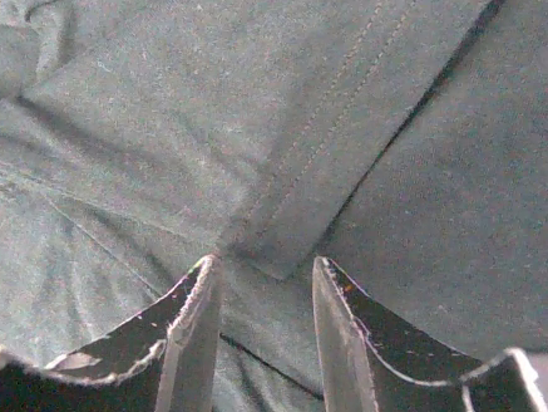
camera-to-spot at x=73, y=246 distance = 18.0 centimeters
straight-line distance the spot at x=126, y=285 to the spot at x=194, y=140 = 6.1 centimeters
depth at the spot at x=235, y=336 = 17.6 centimeters
